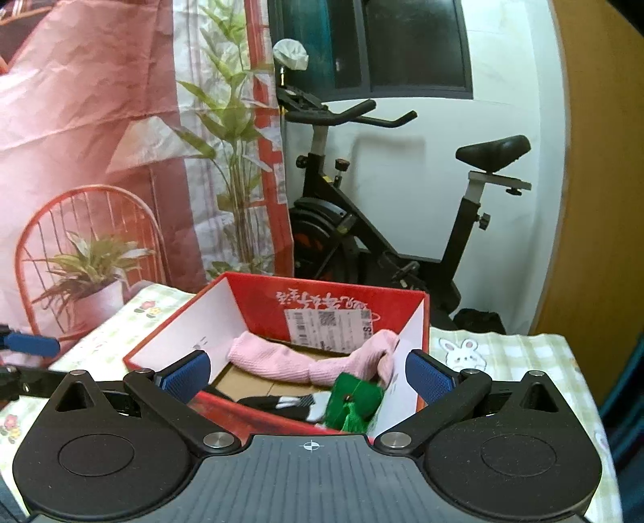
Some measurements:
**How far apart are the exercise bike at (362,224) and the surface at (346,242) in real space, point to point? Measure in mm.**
98mm

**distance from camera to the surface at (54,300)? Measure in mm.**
510mm

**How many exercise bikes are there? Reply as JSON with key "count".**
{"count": 1}

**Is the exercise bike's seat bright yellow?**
No, it's black.

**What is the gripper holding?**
Nothing.

